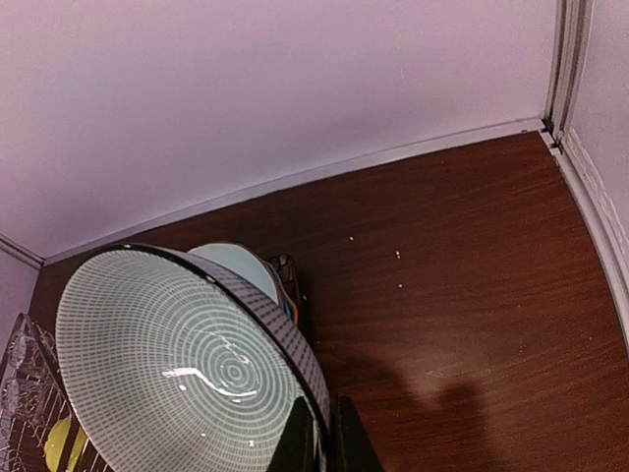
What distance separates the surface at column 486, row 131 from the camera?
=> Estimated at 15.4 inches.
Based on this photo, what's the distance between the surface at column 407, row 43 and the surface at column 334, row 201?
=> 8.2 inches or so.
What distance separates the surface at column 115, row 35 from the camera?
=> About 10.7 inches from the camera.
